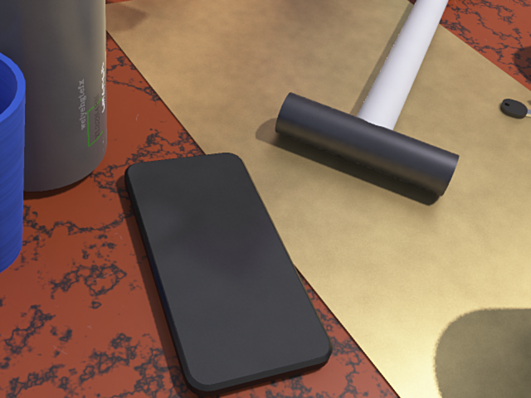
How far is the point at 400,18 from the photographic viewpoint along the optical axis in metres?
0.548

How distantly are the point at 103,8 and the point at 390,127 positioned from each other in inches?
7.47

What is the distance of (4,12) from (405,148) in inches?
8.98

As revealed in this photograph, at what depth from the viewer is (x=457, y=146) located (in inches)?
16.94

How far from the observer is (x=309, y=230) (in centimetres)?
35.2

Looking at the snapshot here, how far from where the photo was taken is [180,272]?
12.06 inches

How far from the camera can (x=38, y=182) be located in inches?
12.93

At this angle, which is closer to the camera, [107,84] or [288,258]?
[288,258]

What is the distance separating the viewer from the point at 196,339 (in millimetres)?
282

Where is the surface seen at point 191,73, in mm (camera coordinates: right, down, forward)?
(-51, -87, 439)

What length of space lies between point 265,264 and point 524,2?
0.450 meters

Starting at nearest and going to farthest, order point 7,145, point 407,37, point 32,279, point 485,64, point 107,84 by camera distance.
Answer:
point 7,145 → point 32,279 → point 107,84 → point 407,37 → point 485,64

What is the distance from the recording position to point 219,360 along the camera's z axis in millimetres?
276

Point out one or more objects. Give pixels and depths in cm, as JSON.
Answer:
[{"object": "phone", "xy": [223, 274], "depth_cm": 30.9}]

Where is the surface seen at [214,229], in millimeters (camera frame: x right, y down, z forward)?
(-26, 16, 329)

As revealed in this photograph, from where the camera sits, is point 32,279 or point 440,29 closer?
point 32,279

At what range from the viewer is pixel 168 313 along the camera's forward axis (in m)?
0.290

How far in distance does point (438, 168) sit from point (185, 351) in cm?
18.8
